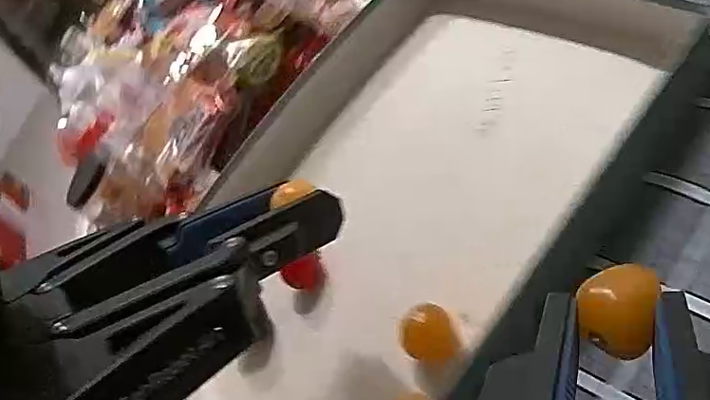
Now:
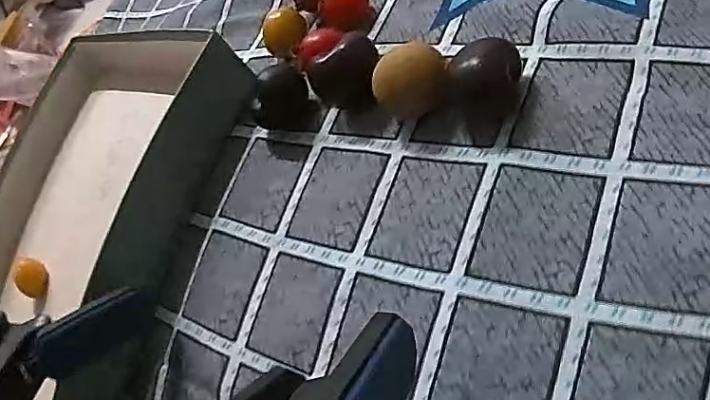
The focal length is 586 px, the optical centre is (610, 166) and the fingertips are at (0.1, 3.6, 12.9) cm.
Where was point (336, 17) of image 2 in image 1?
out of view
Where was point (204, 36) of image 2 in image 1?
[691, 6]
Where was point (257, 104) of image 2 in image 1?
out of view
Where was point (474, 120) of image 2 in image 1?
out of view
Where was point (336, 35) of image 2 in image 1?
out of view
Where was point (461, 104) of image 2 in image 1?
out of view
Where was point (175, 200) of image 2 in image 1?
[641, 155]
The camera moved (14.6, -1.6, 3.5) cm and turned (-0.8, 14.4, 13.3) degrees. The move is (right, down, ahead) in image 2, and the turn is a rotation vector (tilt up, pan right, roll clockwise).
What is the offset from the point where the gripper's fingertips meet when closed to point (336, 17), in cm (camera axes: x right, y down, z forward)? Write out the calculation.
Same point in image 1: out of view, so can't triangulate
Estimated depth ≈ 22.5 cm
Right of the camera ≈ -11.7 cm
Down from the camera ≈ -6.4 cm
Offset = (right, down, depth) − fingertips = (-11.7, -6.4, 22.5) − (0.1, 3.6, 12.9) = (-11.8, -10.0, 9.6) cm
If I closed now, would that point be between the fingertips? no
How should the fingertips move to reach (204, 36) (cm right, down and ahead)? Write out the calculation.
Same point in image 1: (691, 6)
Lens distortion: too large to triangulate
Estimated depth ≈ 21.0 cm
Right of the camera ≈ -18.1 cm
Down from the camera ≈ -5.8 cm
Offset = (right, down, depth) − fingertips = (-18.1, -5.8, 21.0) − (0.1, 3.6, 12.9) = (-18.2, -9.4, 8.1) cm
If I closed now, would that point be between the fingertips? no
